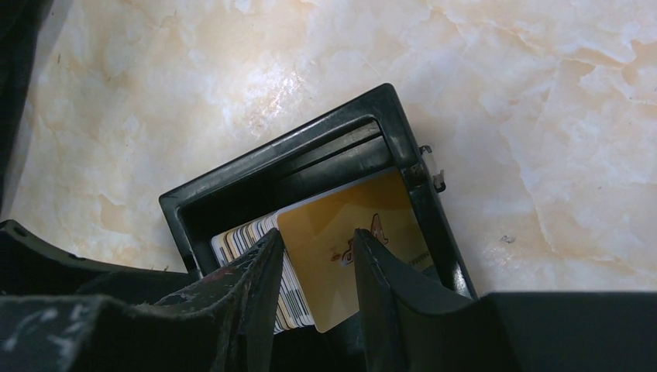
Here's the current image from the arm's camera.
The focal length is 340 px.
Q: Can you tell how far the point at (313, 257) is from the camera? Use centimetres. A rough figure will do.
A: 15 cm.
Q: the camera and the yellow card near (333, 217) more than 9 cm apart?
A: Yes.
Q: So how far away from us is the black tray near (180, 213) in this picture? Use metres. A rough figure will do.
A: 0.16 m.
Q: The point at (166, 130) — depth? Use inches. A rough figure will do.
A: 10 in.
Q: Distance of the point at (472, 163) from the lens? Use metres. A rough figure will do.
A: 0.19 m.
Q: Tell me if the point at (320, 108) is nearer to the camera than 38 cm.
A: Yes.
